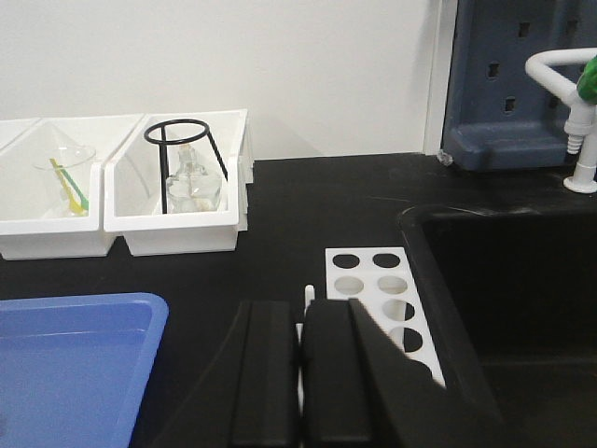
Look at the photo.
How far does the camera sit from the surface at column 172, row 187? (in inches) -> 23.2
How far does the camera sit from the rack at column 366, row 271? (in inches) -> 14.9
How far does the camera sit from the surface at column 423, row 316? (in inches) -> 13.1
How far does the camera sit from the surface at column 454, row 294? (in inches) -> 26.5
